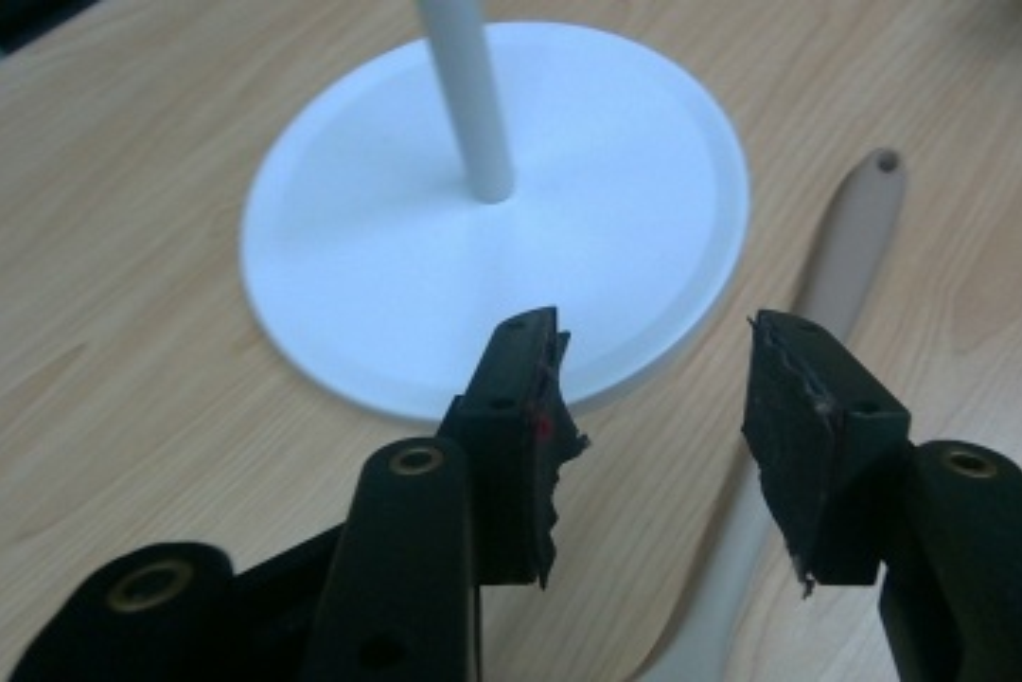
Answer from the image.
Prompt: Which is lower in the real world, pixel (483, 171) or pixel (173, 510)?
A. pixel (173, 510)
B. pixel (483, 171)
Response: A

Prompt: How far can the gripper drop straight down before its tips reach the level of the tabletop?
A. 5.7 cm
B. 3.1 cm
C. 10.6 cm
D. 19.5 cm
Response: C

